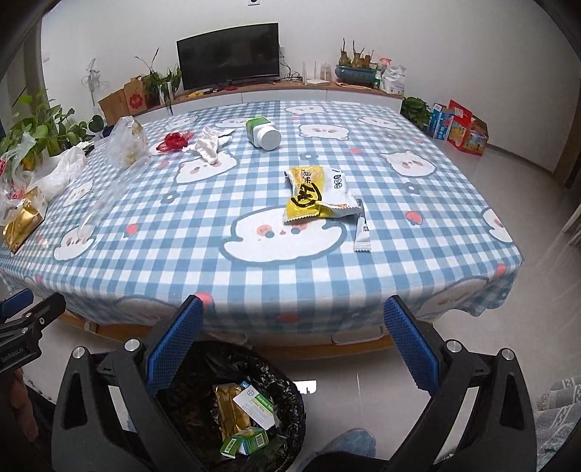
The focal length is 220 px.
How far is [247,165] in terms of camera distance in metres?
0.321

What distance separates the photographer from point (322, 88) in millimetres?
1247

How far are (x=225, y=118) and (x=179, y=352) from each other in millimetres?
549

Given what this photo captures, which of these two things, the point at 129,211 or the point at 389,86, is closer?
the point at 129,211

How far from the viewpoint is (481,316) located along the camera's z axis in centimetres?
58.2

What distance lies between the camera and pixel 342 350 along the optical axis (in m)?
0.419

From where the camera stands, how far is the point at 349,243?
222 mm

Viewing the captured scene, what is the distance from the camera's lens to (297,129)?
41.4 centimetres

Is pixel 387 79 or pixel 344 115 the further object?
pixel 387 79

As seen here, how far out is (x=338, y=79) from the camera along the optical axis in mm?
1325

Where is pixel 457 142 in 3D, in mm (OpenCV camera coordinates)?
(1452, -847, 1505)

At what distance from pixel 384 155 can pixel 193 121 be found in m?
0.479

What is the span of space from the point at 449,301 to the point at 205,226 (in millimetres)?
300

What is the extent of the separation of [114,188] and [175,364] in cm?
39.4

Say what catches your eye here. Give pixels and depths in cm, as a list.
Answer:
- TV (229, 55): 111.8 cm
- black-lined trash bin (283, 399): 28.0 cm
- green bottle (263, 133): 32.4 cm
- yellow snack packet (314, 192): 25.5 cm
- small white sachet (363, 232): 21.3 cm

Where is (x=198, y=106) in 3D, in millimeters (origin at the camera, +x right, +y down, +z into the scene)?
(-687, -913, 1270)

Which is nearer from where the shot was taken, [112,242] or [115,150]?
[112,242]

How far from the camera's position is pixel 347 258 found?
209 millimetres
